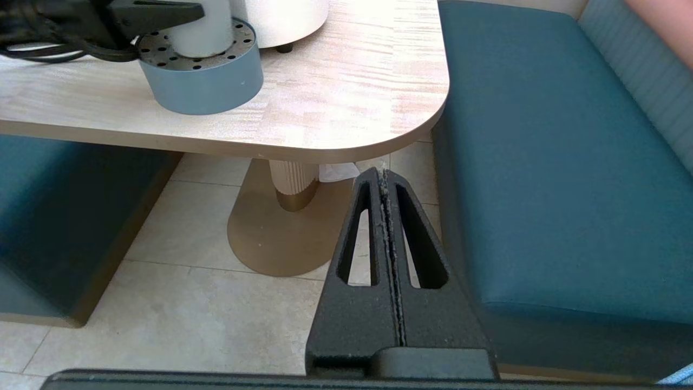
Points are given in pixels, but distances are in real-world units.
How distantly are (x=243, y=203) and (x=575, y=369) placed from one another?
103.2 centimetres

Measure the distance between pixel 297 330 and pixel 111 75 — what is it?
74.9cm

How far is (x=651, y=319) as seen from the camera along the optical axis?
0.547 metres

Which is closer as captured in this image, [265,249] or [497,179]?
[497,179]

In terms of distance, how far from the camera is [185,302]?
95.9 centimetres

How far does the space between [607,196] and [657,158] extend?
8.64 inches

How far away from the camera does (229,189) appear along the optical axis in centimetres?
122.0

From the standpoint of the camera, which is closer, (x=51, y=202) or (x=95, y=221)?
(x=51, y=202)

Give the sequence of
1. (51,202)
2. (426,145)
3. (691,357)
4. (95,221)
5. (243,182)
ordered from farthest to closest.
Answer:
(426,145) → (243,182) → (95,221) → (51,202) → (691,357)

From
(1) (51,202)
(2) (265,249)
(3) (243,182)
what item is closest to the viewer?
(1) (51,202)

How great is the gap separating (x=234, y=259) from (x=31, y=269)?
0.463 m

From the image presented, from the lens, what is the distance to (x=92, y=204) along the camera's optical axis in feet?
2.792

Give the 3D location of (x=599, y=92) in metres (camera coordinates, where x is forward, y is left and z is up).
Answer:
(0.930, -0.686, 0.283)

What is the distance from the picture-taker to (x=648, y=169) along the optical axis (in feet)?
2.453

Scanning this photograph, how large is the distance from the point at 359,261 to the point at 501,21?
956mm

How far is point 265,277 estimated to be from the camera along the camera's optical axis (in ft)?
3.359

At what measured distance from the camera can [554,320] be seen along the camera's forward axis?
22.77 inches

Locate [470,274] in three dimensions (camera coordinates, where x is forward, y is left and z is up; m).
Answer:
(0.637, -0.226, -0.145)

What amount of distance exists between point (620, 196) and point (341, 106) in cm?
65.2

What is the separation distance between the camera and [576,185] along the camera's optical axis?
0.707m

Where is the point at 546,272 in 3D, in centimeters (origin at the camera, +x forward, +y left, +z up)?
(58.2, -33.8, -13.0)

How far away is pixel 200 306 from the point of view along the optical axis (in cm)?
95.5

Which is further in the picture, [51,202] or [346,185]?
[346,185]
